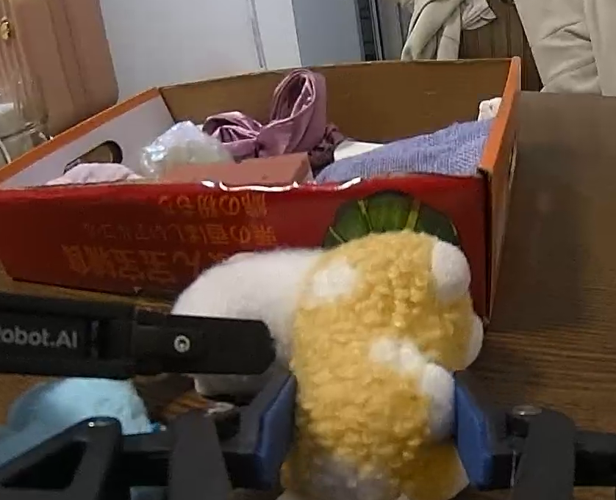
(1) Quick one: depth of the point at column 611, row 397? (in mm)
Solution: 172 millimeters
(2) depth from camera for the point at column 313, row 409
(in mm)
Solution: 128 millimeters
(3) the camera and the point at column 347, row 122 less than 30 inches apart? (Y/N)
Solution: Y
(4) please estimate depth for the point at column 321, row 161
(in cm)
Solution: 38.7 centimeters
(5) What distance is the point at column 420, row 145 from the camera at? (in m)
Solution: 0.275 meters
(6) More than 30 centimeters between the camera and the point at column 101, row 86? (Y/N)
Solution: Y
